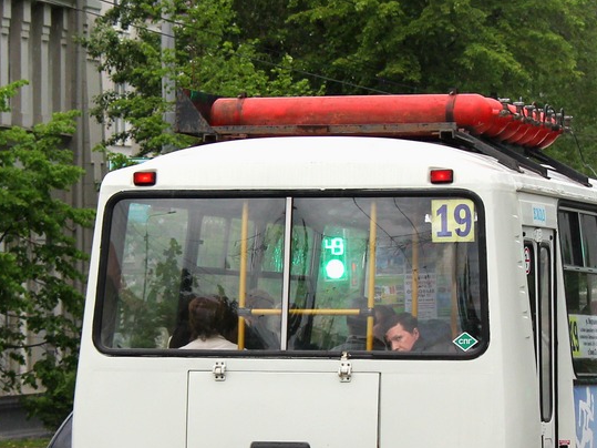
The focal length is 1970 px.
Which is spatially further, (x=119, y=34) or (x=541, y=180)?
(x=119, y=34)

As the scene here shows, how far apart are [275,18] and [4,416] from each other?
1042 cm

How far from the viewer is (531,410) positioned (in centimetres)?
922

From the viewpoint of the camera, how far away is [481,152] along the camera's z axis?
10.0 meters

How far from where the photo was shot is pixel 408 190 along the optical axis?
9.38 meters

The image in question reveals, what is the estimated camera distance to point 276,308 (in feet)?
31.0

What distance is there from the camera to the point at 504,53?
128 ft

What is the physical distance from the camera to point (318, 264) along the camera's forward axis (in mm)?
9445

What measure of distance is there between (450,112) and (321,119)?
74cm

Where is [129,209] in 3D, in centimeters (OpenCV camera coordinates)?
(-84, -7, 985)

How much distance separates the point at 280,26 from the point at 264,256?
3402cm

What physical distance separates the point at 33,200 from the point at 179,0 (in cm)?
407

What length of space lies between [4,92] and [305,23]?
34.8ft

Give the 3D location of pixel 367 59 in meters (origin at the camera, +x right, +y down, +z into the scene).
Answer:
(1.37, -3.29, 39.52)

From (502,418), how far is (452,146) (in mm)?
1567

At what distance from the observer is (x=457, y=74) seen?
39818mm

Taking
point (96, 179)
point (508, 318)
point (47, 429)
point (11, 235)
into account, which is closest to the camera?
point (508, 318)

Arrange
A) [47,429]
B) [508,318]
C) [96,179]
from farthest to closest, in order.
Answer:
[96,179] → [47,429] → [508,318]

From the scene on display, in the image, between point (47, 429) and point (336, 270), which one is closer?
point (336, 270)

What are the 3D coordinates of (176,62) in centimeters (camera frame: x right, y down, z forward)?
(-194, -257, 3167)

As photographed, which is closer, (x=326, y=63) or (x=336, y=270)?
(x=336, y=270)

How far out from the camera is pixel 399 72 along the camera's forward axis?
39.1 m

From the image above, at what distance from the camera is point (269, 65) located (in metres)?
41.7
